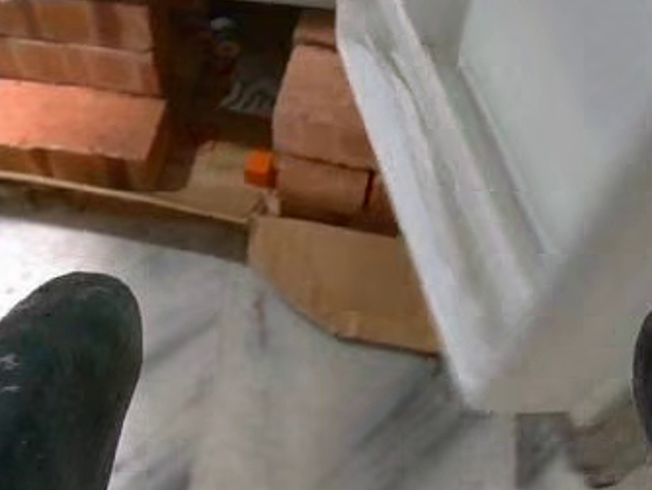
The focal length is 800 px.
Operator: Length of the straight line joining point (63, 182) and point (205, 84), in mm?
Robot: 227 mm
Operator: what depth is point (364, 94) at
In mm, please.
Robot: 601 mm
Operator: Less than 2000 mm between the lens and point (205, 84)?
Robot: yes
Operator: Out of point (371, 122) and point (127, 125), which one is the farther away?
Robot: point (127, 125)
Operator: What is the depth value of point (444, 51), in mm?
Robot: 544 mm
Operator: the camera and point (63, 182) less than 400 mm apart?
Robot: no
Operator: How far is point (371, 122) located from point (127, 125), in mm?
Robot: 366 mm
